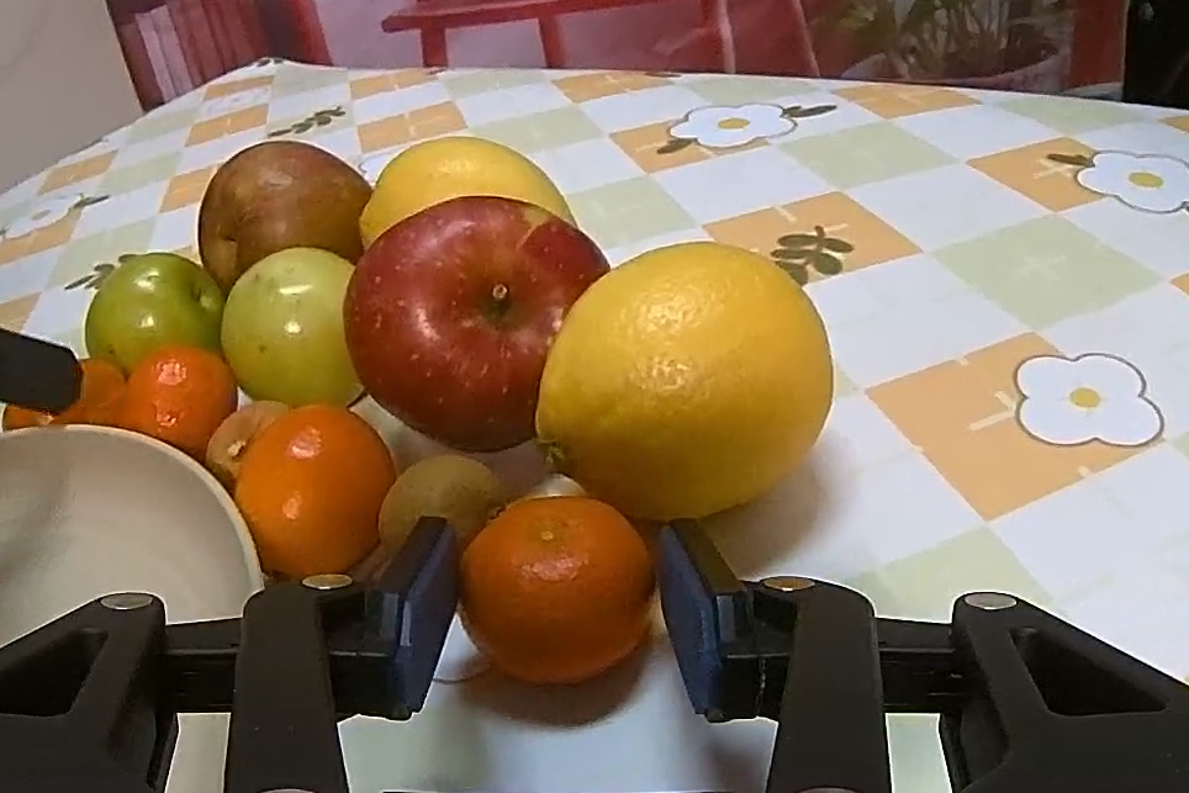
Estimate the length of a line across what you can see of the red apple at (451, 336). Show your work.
True size ≈ 5.8 cm
Endpoints: (412, 426), (512, 199)
Apparent size = √((512 − 412)² + (426 − 199)²) = 248 px
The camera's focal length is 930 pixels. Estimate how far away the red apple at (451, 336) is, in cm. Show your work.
Depth = focal length × true size ÷ apparent size = 930 × 5.8 ÷ 248 = 21.8 cm
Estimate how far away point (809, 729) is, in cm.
6.9
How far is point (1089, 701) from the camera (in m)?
0.072
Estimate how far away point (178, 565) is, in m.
0.198
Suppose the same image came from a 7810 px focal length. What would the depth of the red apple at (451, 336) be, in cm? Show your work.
Depth = focal length × true size ÷ apparent size = 7810 × 5.8 ÷ 248 = 182.7 cm
